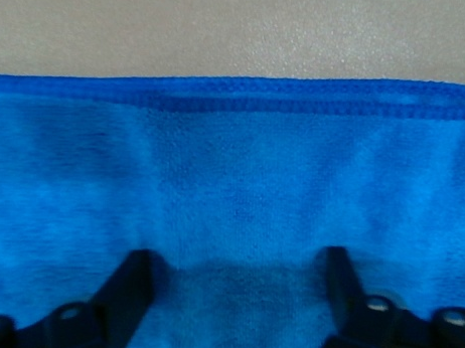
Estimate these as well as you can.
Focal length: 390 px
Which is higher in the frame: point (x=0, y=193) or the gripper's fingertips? In the frame, point (x=0, y=193) appears higher than the gripper's fingertips.
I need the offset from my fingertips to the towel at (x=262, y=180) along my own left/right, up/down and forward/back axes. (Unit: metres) Roughly 0.010 m to the right, 0.040 m up and 0.016 m back.
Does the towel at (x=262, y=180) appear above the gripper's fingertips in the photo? Yes.
